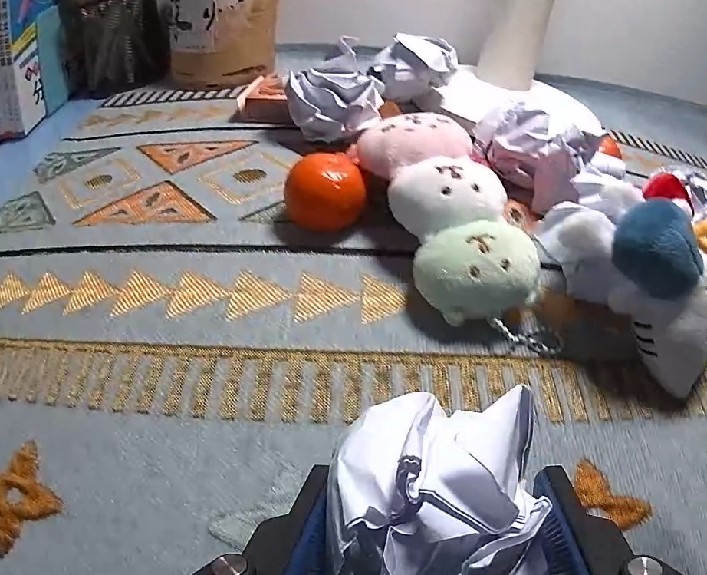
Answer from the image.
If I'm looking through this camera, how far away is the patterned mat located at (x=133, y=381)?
0.16 m
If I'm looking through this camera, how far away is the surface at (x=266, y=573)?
0.07 m
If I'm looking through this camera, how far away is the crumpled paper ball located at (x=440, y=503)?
0.08 m
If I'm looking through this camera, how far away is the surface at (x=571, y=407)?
0.16 m
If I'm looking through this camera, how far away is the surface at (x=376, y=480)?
0.09 m
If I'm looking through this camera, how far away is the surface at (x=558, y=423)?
0.15 m
